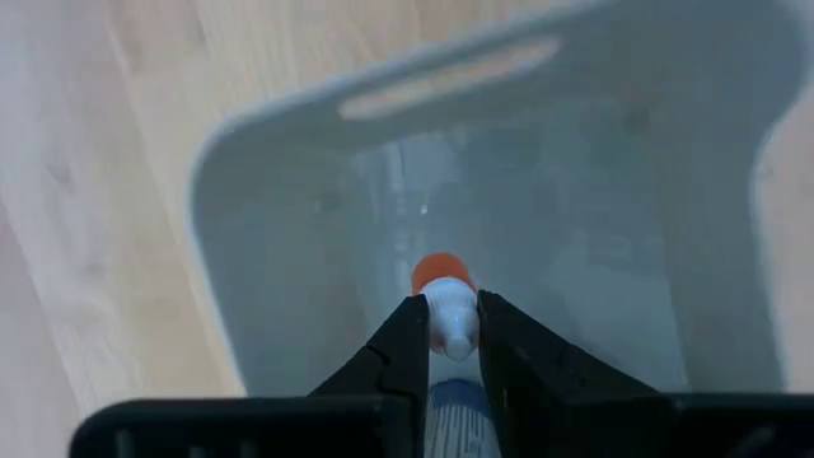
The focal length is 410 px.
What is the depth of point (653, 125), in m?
0.155
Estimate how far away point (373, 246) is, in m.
0.181
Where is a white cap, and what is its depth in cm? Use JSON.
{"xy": [450, 294], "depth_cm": 9.9}
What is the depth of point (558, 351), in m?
0.072
